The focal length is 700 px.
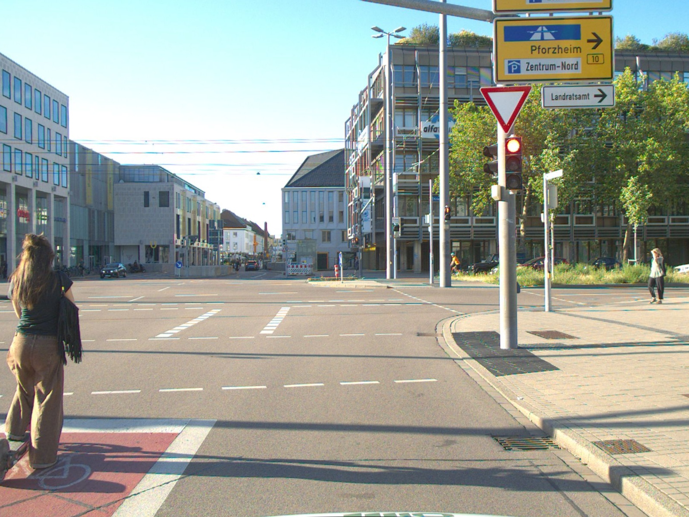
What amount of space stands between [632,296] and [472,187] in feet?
141

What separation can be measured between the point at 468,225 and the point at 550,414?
202ft

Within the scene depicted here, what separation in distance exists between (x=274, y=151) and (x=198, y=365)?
1116 inches

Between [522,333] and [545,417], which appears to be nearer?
[545,417]

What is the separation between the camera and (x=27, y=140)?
7461 cm

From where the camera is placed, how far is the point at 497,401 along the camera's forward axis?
24.0 ft

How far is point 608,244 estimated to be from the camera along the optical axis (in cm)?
7237

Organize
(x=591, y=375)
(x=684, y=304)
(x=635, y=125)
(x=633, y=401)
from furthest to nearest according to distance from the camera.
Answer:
1. (x=635, y=125)
2. (x=684, y=304)
3. (x=591, y=375)
4. (x=633, y=401)

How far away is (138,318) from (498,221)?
5320 centimetres

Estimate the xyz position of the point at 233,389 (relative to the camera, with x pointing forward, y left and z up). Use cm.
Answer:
(797, 127, -142)

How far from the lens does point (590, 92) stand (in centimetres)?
1096

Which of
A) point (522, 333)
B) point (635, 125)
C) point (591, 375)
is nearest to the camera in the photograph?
point (591, 375)

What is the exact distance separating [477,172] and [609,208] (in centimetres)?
1909

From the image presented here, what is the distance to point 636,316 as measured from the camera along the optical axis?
16052 mm

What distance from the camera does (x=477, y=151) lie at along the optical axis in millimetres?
56764

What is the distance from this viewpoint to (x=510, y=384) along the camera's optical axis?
26.9ft

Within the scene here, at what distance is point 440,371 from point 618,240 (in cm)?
6986

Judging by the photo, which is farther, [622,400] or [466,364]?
[466,364]

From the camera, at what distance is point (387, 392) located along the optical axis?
25.8ft

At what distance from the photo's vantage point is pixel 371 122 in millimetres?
67096

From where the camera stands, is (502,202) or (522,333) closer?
(522,333)

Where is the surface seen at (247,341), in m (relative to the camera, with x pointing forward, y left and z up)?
(12.21, 1.69, -1.39)

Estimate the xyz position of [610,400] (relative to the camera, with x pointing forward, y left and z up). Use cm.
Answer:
(711, -275, -139)
